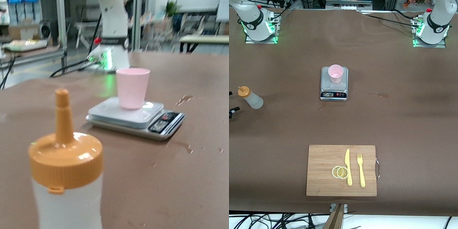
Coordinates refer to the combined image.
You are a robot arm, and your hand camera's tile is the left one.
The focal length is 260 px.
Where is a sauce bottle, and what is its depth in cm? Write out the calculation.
Location: (69, 215)
Edges: (35, 197), (101, 192)
Size in pixels = sqrt((101 - 35)^2 + (197 - 192)^2) = 66 px
Physical size ≈ 4.9 cm
Distance from the camera = focal length * physical size / size in pixels = 260 * 4.9 / 66 = 19.3 cm
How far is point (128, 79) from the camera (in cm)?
56.3
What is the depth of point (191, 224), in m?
0.33
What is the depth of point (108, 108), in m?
0.61
